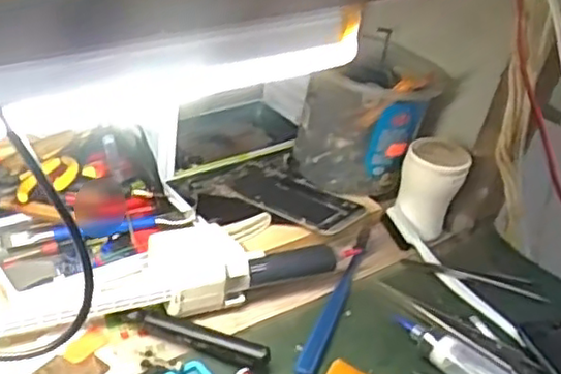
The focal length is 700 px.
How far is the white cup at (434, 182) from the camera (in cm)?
63.1
